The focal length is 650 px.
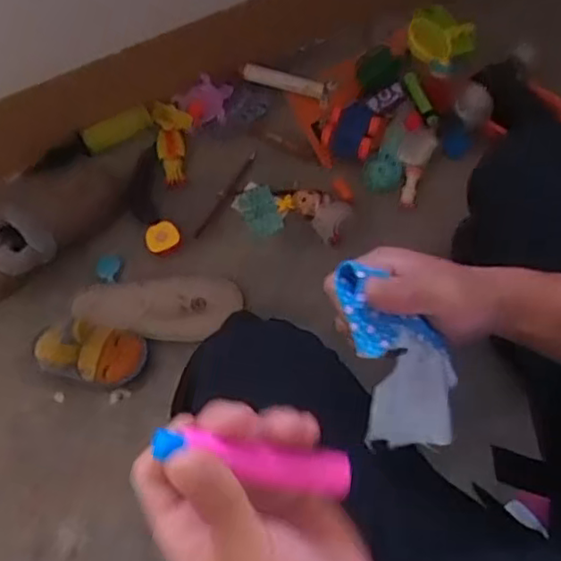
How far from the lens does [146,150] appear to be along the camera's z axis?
3.509 ft

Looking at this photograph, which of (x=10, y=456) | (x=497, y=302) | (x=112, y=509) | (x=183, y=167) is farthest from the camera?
(x=183, y=167)

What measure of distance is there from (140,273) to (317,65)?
1.783ft

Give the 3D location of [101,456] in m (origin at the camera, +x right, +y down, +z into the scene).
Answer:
(-0.254, 0.249, 0.938)

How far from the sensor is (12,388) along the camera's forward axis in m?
1.02

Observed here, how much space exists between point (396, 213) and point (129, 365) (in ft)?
1.53

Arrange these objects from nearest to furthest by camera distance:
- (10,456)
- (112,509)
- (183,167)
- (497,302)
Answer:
(497,302), (112,509), (10,456), (183,167)

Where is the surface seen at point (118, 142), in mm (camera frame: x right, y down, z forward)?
(-268, -228, 1080)

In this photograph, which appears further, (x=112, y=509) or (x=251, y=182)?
(x=251, y=182)

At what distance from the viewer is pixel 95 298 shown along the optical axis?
1015 millimetres

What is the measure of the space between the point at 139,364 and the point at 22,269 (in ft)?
0.75

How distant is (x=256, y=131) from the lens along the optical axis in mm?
1061

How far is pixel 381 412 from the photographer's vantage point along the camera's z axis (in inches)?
16.46

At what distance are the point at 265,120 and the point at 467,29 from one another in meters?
0.39

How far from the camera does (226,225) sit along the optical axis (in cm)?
106.8

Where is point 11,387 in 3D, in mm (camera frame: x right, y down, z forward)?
(-414, 164, 1017)

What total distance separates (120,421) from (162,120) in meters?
0.49

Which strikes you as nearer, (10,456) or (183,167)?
(10,456)

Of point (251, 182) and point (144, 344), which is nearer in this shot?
point (144, 344)

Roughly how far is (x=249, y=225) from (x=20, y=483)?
512 mm

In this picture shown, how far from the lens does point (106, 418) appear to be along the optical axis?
0.96m

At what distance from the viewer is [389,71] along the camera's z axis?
1.15 metres

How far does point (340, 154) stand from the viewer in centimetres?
110.5
